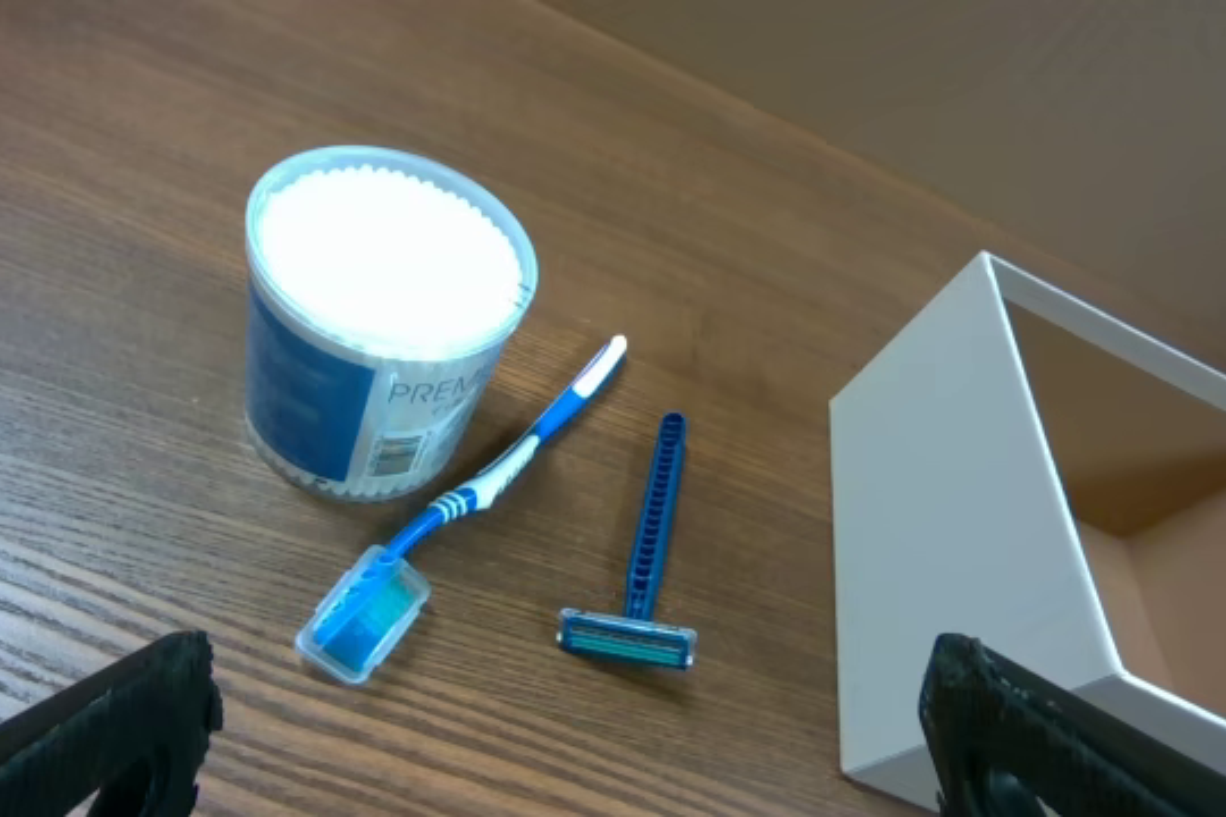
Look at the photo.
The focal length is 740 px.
If I add a logo on one half, which half makes it overlap the part of the container seen at (961,545), left or right?
right
Which direction of camera yaw, left or right, would bring the jar closer to the middle of the image?
left
To tow the jar further from the centre of the photo, which side of it should the rope be tied to, left or right?
left
Which way should I slide the crop box to centre the container seen at (961,545), right or left?
right
